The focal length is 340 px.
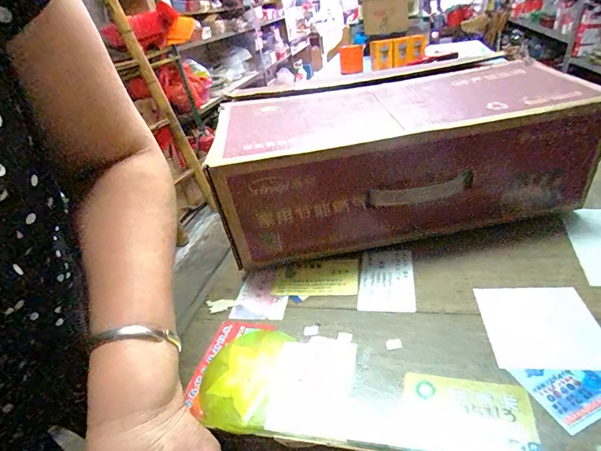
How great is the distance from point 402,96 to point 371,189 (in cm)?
14.5

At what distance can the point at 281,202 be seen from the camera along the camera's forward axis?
338 mm

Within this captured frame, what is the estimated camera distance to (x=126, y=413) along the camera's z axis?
227 mm

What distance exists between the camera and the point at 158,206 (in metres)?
0.30

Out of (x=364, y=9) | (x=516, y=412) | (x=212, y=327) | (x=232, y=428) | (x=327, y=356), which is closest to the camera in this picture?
(x=516, y=412)

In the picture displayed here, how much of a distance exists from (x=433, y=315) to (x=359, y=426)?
0.12 m

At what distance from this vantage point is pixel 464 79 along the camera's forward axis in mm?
394

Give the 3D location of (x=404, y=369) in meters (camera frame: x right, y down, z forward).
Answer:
(0.081, 0.112, 0.260)

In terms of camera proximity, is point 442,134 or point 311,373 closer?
point 311,373

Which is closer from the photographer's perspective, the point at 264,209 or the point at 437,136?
the point at 437,136

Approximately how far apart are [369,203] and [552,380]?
0.21 m

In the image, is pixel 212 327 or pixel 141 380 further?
pixel 212 327

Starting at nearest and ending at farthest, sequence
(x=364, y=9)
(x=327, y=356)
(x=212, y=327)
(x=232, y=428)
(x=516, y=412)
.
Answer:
(x=516, y=412)
(x=232, y=428)
(x=327, y=356)
(x=212, y=327)
(x=364, y=9)

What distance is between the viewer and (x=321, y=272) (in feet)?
1.19

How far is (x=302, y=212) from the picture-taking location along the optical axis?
1.141 feet

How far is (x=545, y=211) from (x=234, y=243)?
1.115 ft

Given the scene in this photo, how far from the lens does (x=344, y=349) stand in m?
0.28

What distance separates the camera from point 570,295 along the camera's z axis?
28.3 cm

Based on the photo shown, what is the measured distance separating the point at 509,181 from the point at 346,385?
0.26 metres

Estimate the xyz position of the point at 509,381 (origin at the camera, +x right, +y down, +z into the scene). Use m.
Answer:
(0.152, 0.113, 0.237)

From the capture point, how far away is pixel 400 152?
12.19 inches

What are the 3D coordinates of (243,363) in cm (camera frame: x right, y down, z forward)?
(-4.6, 11.4, 28.9)

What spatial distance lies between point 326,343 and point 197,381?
0.11m
